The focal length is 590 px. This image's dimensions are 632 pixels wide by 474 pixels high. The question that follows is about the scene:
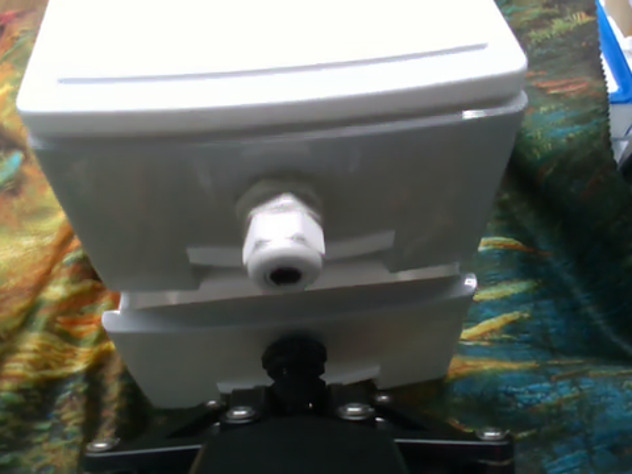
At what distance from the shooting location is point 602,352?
0.345 meters

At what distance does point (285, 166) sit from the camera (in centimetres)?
20.0

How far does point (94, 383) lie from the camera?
1.087 ft

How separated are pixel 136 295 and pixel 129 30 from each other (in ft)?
0.337

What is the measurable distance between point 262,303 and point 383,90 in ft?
0.308

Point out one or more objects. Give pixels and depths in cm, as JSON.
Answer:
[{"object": "drawer", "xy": [277, 250], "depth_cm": 18.5}]

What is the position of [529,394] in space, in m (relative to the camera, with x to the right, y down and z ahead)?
(0.112, 0.082, 0.316)

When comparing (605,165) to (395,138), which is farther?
(605,165)

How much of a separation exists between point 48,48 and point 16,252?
0.772 ft

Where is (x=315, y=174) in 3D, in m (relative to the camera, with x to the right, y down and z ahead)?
(0.000, -0.022, 0.204)

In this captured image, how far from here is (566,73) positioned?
1.408 feet

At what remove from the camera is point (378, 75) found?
192 mm

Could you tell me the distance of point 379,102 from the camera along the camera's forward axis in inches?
7.50

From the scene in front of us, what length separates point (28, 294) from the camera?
374 millimetres

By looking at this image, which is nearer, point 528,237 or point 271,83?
point 271,83

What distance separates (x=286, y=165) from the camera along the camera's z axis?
199 mm

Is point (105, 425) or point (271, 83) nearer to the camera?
point (271, 83)

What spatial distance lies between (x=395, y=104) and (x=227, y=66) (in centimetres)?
5.6
